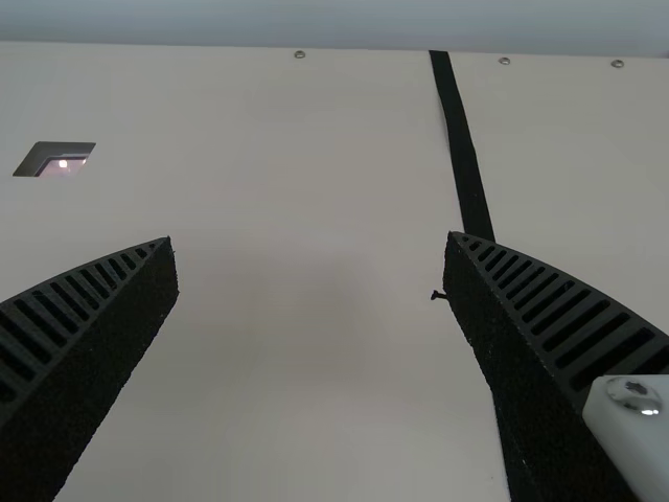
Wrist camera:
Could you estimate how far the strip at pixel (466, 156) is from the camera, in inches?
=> 15.8 in
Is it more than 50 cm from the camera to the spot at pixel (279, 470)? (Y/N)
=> N
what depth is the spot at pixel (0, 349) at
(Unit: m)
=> 0.072 m
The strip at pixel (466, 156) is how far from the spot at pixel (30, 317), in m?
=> 0.386 m
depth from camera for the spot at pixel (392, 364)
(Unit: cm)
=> 27.6 cm
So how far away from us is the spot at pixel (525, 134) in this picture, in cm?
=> 42.3 cm
